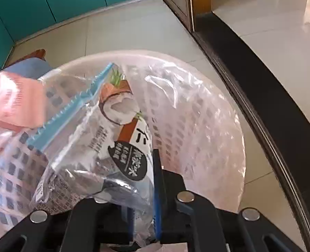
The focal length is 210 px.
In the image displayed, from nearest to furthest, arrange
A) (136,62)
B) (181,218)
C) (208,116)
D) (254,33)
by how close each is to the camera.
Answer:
(181,218) → (208,116) → (136,62) → (254,33)

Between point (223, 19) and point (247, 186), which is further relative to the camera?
point (223, 19)

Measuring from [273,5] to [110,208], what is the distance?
170.8cm

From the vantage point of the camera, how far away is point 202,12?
1.160 metres

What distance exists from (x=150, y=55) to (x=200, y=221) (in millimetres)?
213

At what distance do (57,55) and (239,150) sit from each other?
1.330m

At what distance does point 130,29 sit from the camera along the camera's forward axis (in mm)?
1213

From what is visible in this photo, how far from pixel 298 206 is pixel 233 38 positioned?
854mm

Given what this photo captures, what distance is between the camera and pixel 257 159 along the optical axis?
633 mm

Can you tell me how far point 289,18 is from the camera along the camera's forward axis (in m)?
1.086

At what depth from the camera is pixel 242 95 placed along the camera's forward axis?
2.504 feet

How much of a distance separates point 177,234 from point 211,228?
0.013 m

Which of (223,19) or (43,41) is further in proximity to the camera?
(43,41)

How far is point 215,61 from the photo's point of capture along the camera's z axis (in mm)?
905

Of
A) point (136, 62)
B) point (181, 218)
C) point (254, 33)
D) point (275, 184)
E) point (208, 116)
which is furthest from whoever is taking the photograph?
point (254, 33)

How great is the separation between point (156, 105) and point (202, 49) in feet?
2.692

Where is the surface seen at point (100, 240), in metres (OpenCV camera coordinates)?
(-0.019, 0.043, 0.069)

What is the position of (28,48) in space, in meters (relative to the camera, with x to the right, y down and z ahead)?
(-0.970, -0.573, 1.332)

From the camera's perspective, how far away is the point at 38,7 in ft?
4.054

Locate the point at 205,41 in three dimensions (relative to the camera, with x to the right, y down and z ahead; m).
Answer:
(0.264, -0.421, 0.996)

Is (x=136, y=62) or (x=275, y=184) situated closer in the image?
(x=136, y=62)

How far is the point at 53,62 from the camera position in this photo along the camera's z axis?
115.4 cm

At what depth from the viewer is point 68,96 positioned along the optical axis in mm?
267
